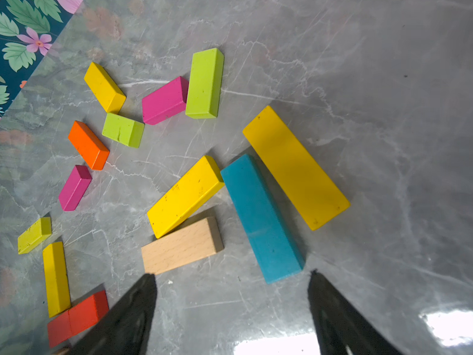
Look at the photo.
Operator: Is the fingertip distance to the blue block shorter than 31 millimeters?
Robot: Nope.
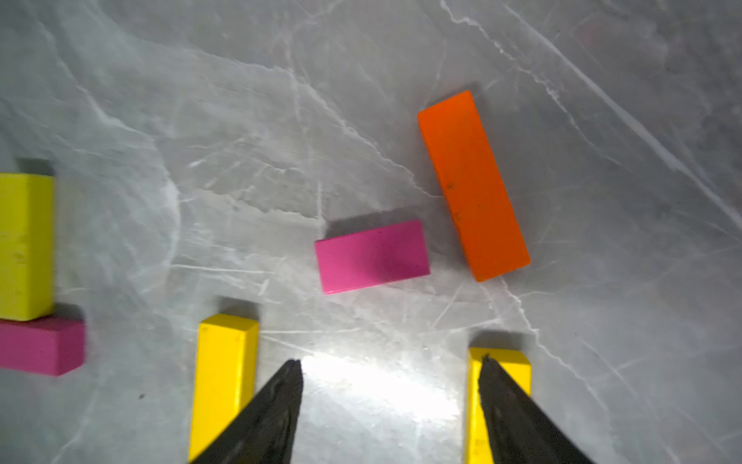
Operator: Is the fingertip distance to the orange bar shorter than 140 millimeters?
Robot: Yep.
